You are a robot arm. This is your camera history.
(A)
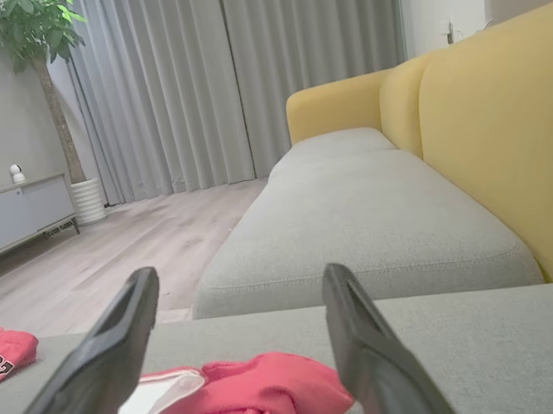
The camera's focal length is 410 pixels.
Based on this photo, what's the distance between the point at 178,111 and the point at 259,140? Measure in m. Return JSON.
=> {"result_m": 0.83}
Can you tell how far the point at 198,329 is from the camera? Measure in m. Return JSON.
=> {"result_m": 0.48}
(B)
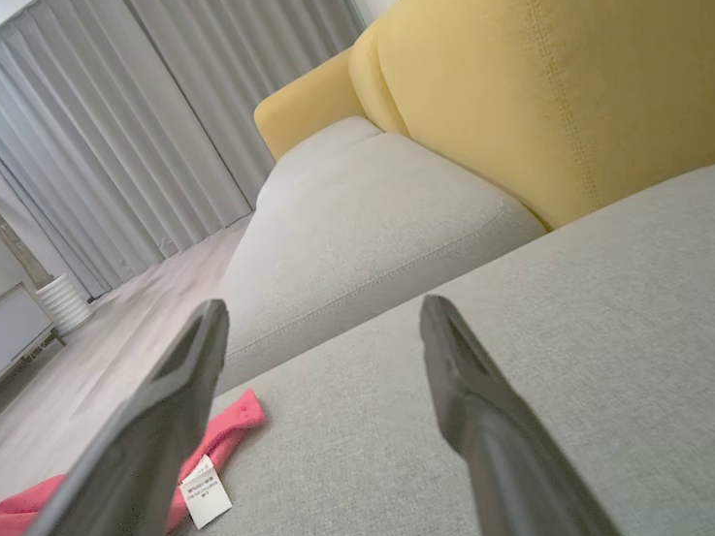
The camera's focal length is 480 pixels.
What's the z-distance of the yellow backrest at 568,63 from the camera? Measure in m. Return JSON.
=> {"result_m": 0.52}
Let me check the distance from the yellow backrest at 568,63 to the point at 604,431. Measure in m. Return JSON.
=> {"result_m": 0.42}
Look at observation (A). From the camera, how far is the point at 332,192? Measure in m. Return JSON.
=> {"result_m": 1.08}
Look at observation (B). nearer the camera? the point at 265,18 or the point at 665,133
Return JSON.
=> {"result": "point at 665,133"}
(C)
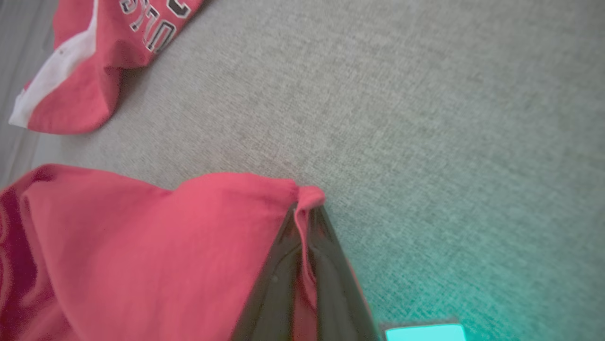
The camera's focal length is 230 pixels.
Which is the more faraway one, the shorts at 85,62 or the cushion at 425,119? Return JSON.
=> {"result": "shorts"}
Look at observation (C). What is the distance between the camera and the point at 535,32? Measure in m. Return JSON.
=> {"result_m": 0.08}
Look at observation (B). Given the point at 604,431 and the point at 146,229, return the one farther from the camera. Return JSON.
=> {"result": "point at 146,229"}
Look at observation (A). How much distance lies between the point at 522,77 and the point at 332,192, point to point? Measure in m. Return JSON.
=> {"result_m": 0.48}
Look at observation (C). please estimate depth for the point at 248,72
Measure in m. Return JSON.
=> {"result_m": 0.13}
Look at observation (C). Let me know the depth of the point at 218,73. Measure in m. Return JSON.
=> {"result_m": 0.14}
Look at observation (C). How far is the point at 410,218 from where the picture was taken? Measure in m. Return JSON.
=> {"result_m": 0.09}
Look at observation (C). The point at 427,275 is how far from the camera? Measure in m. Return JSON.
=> {"result_m": 0.08}
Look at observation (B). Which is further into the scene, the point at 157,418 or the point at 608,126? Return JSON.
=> {"result": "point at 608,126"}
